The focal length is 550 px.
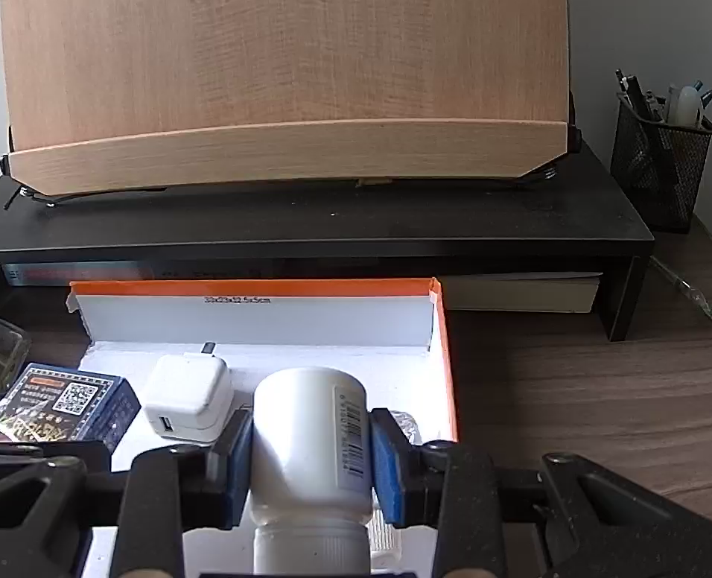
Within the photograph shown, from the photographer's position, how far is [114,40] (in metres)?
0.321

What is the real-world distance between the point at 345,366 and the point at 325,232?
7.8 cm

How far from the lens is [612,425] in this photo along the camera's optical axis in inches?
11.09

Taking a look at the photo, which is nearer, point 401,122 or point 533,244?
point 533,244

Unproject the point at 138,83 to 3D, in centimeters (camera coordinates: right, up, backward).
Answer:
(-14.2, 13.8, -33.3)

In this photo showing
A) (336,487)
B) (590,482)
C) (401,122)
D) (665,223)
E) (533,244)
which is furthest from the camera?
(665,223)

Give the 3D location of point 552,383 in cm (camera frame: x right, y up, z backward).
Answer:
(11.6, -5.5, -31.0)

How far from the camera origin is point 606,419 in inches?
11.23

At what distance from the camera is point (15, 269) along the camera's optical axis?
397 mm

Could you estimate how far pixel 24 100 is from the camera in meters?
0.338

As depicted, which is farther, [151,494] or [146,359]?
[146,359]

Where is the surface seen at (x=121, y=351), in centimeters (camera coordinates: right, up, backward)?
(-15.3, -4.1, -34.1)

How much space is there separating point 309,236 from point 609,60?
332mm

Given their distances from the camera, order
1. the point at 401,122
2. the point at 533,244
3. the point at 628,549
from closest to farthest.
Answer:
the point at 628,549 < the point at 533,244 < the point at 401,122

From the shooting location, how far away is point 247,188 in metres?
0.351

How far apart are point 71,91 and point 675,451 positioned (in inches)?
17.48

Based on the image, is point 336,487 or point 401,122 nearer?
point 336,487

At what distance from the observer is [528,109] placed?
12.83 inches

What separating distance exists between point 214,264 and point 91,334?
10.8 centimetres

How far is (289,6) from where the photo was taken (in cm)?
31.1

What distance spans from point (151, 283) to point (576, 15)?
1.315 ft

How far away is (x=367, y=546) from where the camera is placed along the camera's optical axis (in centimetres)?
11.1

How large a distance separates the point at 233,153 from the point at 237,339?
4.55 inches
